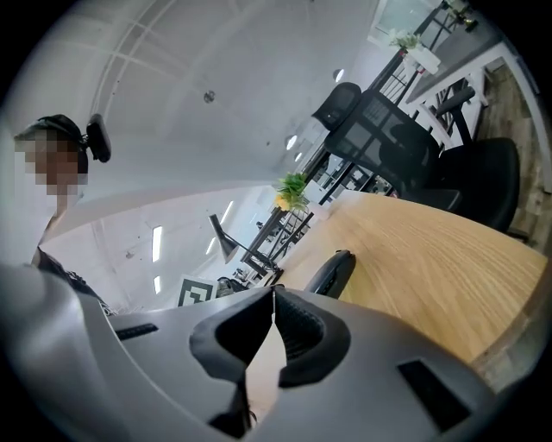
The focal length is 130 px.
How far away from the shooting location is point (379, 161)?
0.486 meters

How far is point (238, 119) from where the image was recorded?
8.694 feet

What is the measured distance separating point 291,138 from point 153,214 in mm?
4297

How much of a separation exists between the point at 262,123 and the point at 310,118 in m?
3.087

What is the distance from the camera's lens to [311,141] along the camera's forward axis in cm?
572.5

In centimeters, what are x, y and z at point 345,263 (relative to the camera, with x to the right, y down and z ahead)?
(14.0, 8.3, 23.7)

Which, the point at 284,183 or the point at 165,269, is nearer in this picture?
the point at 284,183

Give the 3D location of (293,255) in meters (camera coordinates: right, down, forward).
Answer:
(0.103, 0.193, 0.728)

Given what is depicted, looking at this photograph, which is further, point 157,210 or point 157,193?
point 157,210

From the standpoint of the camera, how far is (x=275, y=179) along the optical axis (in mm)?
5478

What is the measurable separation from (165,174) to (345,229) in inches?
71.87

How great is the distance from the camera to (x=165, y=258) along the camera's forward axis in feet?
11.595

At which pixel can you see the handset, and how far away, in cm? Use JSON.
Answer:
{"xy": [333, 274], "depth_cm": 22.8}

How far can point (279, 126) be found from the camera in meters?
3.962

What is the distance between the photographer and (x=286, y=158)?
5717mm

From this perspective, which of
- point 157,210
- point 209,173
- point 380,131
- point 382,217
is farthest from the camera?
point 157,210

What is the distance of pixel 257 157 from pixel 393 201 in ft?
15.021

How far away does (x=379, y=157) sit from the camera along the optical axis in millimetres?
483
